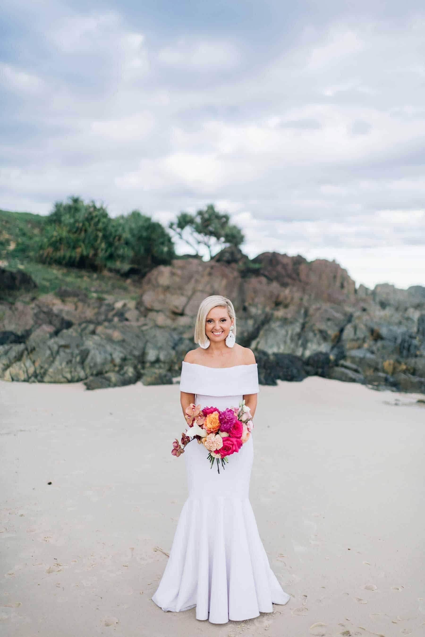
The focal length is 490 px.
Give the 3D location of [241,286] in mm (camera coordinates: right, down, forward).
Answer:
(1420, -1554, 24047)

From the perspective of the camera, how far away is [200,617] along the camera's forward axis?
3.53 meters

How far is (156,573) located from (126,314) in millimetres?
15824

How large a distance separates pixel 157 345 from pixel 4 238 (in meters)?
22.1

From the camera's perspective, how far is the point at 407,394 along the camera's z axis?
1358 centimetres

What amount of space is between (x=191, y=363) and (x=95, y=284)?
24.5 meters

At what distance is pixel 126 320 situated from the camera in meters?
19.2

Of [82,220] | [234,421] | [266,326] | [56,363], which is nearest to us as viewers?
[234,421]

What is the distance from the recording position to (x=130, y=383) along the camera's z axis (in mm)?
12695

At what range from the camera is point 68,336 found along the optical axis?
13.7 metres

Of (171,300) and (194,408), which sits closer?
(194,408)

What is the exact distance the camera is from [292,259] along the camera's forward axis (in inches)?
1117

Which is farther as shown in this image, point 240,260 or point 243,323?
point 240,260

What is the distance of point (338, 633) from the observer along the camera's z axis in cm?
343

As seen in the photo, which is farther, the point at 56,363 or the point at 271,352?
the point at 271,352

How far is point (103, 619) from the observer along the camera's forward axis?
3539mm

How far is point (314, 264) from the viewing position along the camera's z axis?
2736 cm

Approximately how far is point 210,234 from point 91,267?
41.1ft

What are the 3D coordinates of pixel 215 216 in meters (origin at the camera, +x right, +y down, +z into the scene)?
(0.24, -8.23, 39.31)

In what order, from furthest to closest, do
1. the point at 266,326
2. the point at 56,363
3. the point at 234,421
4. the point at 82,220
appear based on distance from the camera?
the point at 82,220 > the point at 266,326 > the point at 56,363 > the point at 234,421

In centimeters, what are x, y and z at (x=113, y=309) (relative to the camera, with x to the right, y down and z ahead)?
(-415, -38, 2047)

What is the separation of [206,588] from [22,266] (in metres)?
27.1

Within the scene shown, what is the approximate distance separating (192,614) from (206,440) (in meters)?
1.38
